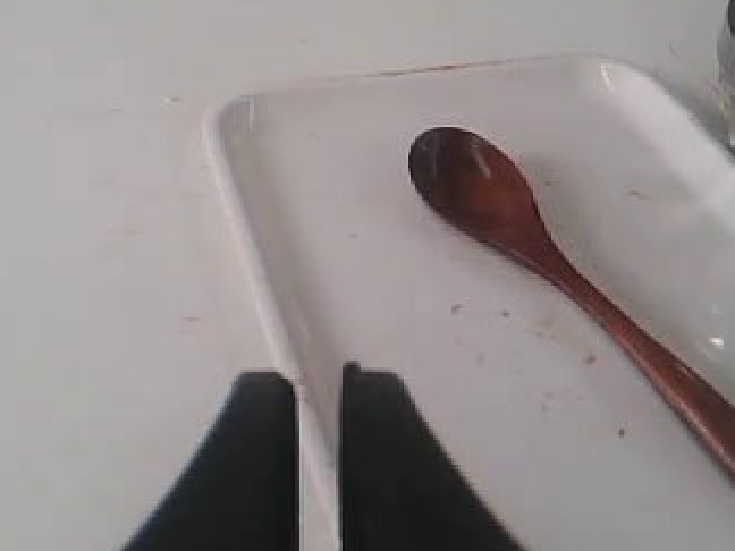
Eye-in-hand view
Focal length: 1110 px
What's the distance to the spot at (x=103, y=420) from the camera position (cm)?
36.6 centimeters
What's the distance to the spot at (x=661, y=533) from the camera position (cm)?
35.7 centimeters
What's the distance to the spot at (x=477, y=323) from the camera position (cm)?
41.3 centimeters
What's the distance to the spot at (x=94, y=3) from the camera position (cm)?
55.4 centimeters
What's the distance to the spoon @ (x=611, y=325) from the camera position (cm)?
41.3 centimeters
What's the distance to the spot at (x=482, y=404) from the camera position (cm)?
38.5 centimeters
